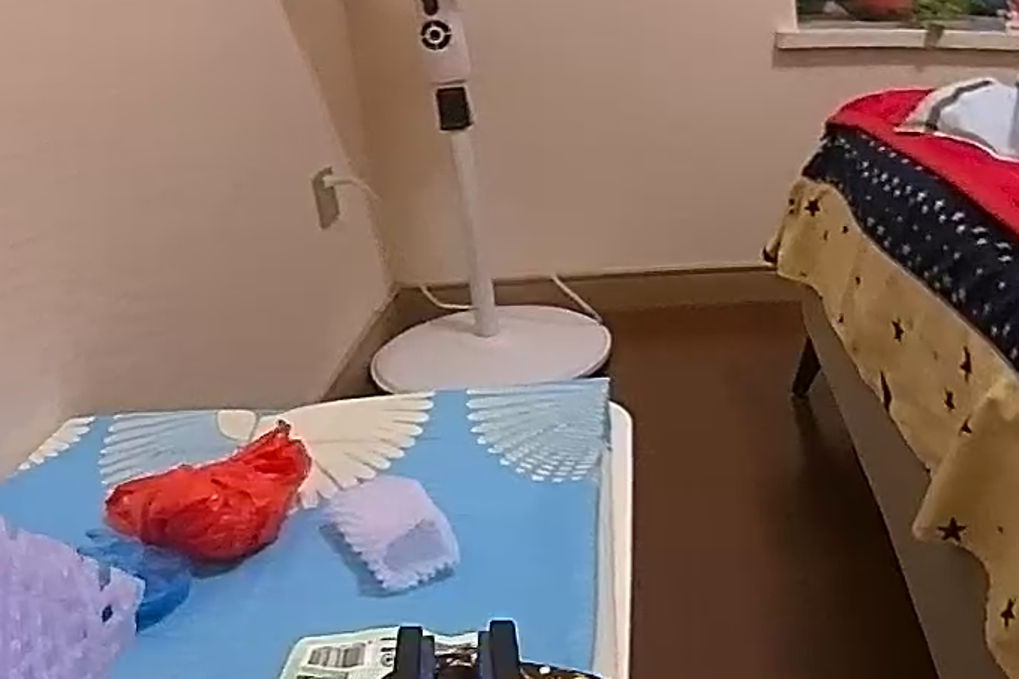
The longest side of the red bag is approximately eleven centimetres.
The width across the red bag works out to six centimetres.
